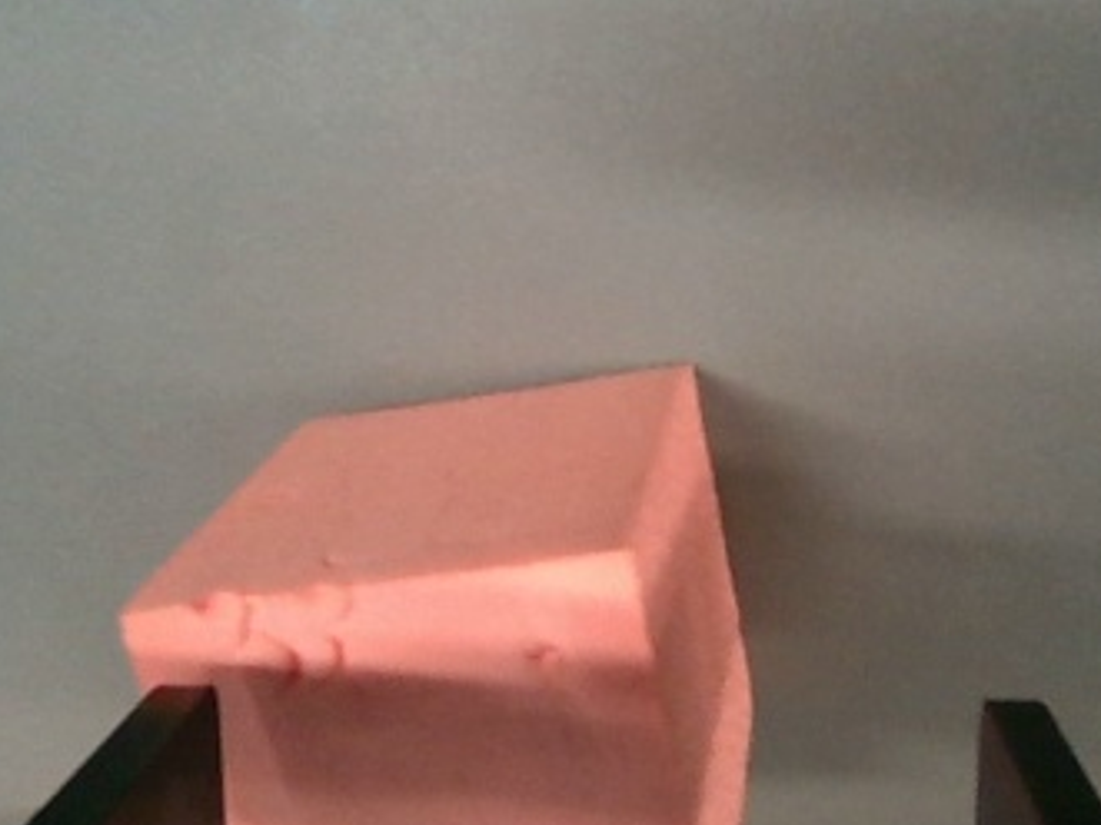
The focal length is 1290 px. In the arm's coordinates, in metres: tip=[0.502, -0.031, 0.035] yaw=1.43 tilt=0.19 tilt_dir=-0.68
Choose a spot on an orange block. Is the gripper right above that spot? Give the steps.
Orange block: at (477, 746)
Spot straight below the gripper: (601, 764)
Error right in the picture ~ -0.011 m
Error up in the picture ~ 0.014 m
Picture right, in the arm's axes = (cos(yaw), sin(yaw)) = (cos(1.43), sin(1.43)) = (0.140, 0.990)
Picture up, in the arm's axes = (-sin(yaw), cos(yaw)) = (-0.990, 0.140)
Move = error right * picture right + error up * picture up = -0.011 * (0.140, 0.990) + 0.014 * (-0.990, 0.140) = (-0.015, -0.009) m
Goal = tip + move = (0.502, -0.031) + (-0.015, -0.009) = (0.487, -0.040) m
Length of the move = sqrt((-0.015)**2 + (-0.009)**2) = 0.017 m
Lined up (within 0.02 m)? 0.017 < 0.02, so yes
